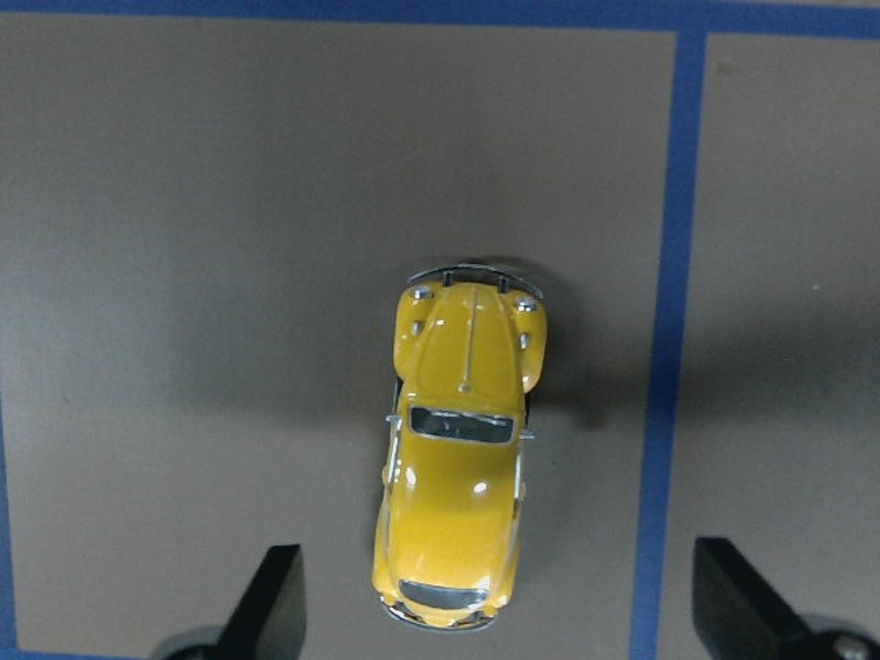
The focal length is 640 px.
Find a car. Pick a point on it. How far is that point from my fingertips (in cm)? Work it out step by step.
Where the fingertips would meet: at (492, 560), depth ≈ 16.0 cm
Car: at (472, 319), depth ≈ 19.3 cm
Forward = object depth − fingertip depth = 19.3 − 16.0 = 3.3 cm
Right of the fingertips ≈ -0.4 cm
Down from the fingertips ≈ -6.1 cm
Distance = √(forward² + right² + down²) = √(3.3² + (-0.4)² + (-6.1)²) = 6.9 cm
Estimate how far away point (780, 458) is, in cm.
22.1
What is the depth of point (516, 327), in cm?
19.5
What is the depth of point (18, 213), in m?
0.218
